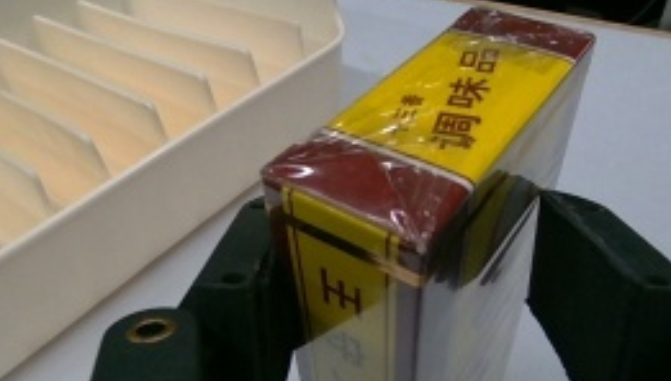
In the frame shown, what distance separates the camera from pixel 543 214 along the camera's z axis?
8.6 centimetres

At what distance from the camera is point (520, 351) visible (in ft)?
0.599

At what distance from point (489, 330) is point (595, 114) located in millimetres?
235

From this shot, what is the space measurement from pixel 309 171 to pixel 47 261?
150mm

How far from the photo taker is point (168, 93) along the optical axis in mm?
235

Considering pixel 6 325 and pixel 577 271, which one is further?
pixel 6 325

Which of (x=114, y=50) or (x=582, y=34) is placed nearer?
(x=582, y=34)

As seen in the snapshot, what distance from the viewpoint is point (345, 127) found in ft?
0.209

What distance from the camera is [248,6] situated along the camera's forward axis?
30.4cm

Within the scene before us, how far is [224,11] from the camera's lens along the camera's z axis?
0.274m

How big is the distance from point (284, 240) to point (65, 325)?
0.544ft

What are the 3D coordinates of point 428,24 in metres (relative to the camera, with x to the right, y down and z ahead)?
(0.065, -0.115, 0.390)

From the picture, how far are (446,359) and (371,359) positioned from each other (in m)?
0.013

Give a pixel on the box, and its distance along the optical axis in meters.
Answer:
(430, 163), 0.059 meters

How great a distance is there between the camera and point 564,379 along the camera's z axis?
173 millimetres

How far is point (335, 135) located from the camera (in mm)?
63

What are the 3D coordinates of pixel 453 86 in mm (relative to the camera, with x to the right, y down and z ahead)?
(15, -13, 69)

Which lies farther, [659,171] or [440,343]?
[659,171]

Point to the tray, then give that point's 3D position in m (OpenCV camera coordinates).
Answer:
[19, 279], at (-0.095, 0.027, 0.173)
